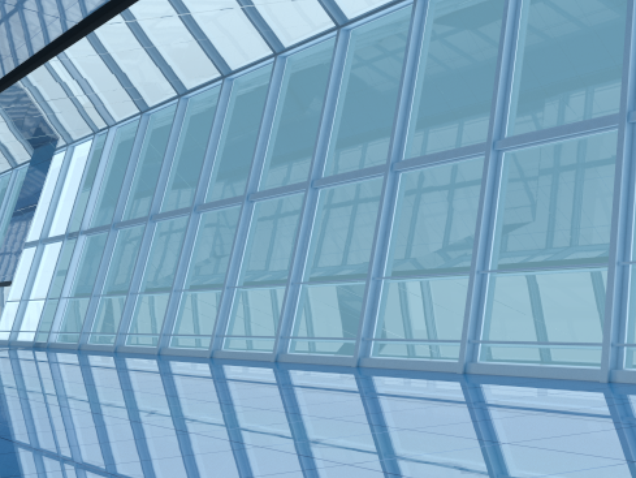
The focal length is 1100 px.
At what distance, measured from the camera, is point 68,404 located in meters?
10.3

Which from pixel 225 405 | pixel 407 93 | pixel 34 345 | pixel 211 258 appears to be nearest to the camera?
pixel 225 405

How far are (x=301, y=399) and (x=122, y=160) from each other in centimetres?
3378

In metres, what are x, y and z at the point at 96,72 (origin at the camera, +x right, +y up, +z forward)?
(-3.03, 2.20, 15.09)

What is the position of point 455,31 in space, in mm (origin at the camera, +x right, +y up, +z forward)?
(5974, 8644, 47252)

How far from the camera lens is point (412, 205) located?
43.3 m

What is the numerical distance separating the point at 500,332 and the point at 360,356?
3263 cm

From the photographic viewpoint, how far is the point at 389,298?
41754mm

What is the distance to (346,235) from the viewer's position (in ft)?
135

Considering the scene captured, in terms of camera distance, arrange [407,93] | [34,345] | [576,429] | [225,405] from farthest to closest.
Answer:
[34,345] > [407,93] > [225,405] > [576,429]

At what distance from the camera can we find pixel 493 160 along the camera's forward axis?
12201 mm

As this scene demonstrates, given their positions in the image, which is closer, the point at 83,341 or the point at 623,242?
the point at 623,242

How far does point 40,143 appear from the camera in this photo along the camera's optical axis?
25.2m

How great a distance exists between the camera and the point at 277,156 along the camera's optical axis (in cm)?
4050

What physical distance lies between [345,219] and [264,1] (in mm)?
28961

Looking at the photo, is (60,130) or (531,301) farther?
(531,301)

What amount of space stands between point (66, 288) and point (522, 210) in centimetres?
2671

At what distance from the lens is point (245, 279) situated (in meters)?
38.4

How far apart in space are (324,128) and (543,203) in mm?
33293

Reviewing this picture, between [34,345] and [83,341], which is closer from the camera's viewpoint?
[83,341]

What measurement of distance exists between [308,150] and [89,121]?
762 inches

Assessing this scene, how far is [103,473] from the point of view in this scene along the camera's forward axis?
6.18 meters

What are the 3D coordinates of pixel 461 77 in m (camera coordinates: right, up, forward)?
(6.04, 6.61, 46.71)
